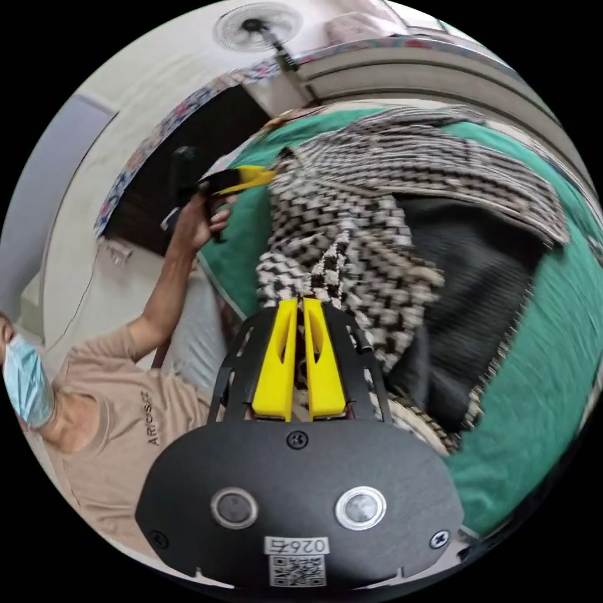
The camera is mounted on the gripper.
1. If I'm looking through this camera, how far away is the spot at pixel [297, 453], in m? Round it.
0.04
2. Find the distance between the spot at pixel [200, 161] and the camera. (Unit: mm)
772
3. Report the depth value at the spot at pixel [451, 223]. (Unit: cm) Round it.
16
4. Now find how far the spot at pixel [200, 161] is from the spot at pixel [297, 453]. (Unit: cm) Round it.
136
